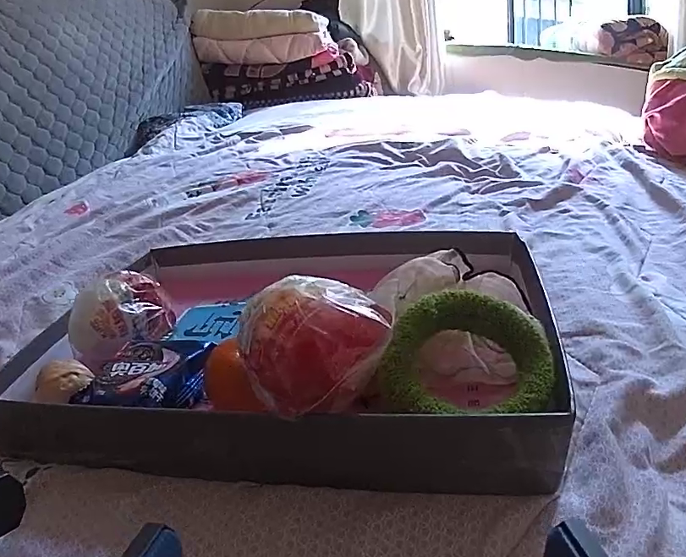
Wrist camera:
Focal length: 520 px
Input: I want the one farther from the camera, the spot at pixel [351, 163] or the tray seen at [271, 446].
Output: the spot at pixel [351, 163]
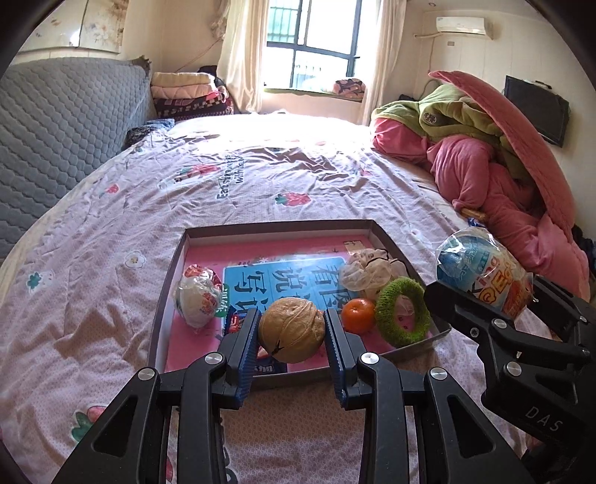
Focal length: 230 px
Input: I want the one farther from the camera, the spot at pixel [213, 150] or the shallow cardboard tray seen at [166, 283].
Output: the spot at pixel [213, 150]
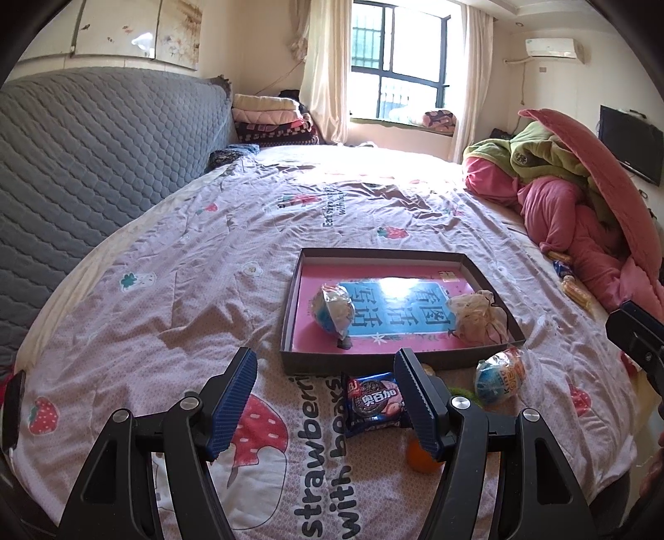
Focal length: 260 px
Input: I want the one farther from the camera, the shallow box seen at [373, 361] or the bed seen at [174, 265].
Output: the bed
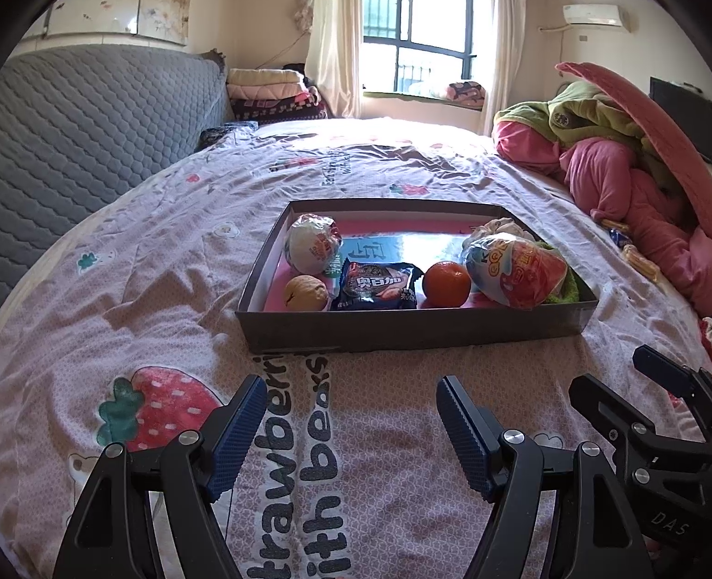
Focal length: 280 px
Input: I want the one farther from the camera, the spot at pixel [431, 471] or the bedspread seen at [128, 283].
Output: the bedspread seen at [128, 283]
